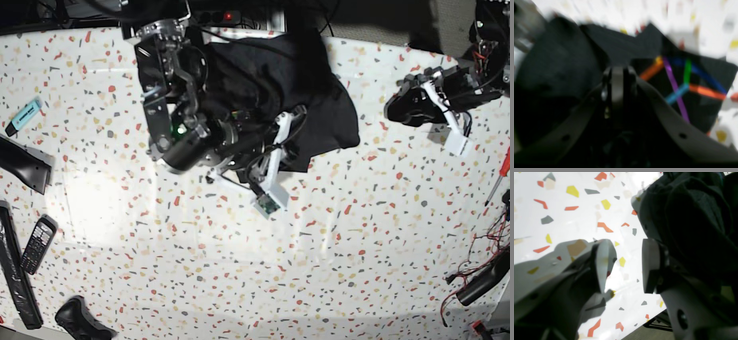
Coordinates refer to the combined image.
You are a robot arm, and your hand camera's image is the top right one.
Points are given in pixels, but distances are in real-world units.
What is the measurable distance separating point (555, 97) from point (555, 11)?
0.148m

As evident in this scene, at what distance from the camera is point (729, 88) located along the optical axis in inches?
7.91

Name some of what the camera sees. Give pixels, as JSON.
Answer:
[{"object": "T-shirt", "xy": [558, 64]}]

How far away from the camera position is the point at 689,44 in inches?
8.21

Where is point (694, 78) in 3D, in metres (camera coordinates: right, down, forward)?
(0.098, -0.008, 0.208)

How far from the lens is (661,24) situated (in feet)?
0.704

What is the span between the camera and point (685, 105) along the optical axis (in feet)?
0.681

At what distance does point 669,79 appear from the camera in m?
0.212

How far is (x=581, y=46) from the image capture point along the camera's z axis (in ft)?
0.761

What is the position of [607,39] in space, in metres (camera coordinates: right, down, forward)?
(-0.030, -0.070, 0.227)

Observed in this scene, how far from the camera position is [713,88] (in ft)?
0.670

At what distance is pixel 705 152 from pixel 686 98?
6.68 inches

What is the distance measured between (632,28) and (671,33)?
60mm

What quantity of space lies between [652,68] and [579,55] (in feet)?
0.389

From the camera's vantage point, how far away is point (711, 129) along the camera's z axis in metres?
0.205
